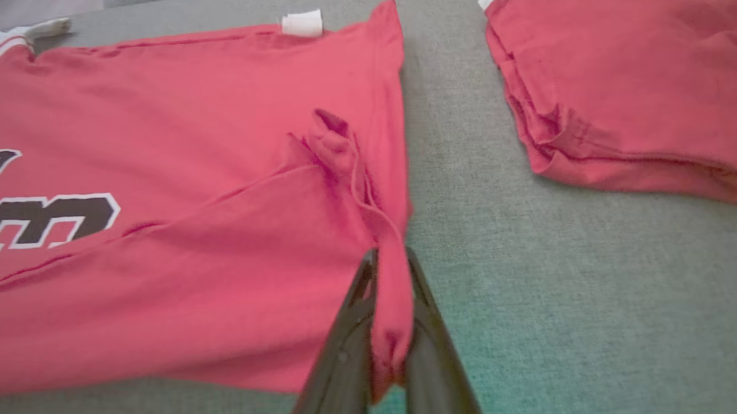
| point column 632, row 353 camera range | 118 millimetres. |
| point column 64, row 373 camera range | 116 millimetres. |
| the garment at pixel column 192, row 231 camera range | 134 millimetres. |
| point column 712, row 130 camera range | 143 millimetres. |
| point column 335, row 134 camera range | 151 millimetres. |
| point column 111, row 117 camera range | 192 millimetres. |
